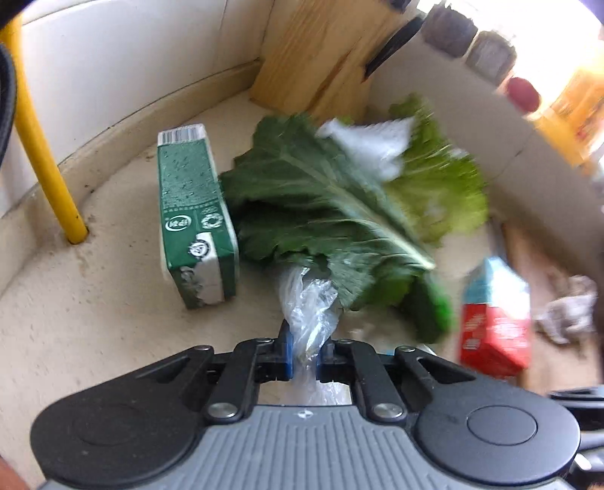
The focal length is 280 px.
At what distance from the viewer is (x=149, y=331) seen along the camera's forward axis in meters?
0.16

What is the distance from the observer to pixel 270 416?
0.06 metres

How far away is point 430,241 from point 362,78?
0.21 metres

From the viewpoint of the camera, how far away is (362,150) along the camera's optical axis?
8.21 inches

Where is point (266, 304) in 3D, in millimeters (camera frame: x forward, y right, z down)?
(191, -26, 32)

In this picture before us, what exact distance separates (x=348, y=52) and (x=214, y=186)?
0.756ft

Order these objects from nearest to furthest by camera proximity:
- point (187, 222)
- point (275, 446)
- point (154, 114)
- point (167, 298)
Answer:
point (275, 446), point (187, 222), point (167, 298), point (154, 114)

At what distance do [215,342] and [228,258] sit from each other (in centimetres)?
5.9

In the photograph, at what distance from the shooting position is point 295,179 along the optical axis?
185mm

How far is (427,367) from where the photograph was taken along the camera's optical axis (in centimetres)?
8.4

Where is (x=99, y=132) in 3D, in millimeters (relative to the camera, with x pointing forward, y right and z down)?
(181, -180, -111)

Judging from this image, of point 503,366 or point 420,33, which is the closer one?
point 503,366

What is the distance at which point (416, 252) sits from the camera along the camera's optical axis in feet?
0.59

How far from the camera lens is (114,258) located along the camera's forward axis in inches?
6.79

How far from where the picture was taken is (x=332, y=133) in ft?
0.68

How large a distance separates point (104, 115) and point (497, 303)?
38.5 cm

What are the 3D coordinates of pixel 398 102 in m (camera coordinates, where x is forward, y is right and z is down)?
(0.361, 0.141, -0.236)

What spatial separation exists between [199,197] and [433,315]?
182 millimetres

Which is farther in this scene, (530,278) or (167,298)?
(530,278)

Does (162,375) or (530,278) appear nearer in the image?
(162,375)

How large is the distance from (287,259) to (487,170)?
40.2 cm

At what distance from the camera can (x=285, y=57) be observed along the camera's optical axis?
28.5 centimetres

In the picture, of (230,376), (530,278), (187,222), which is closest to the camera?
(230,376)
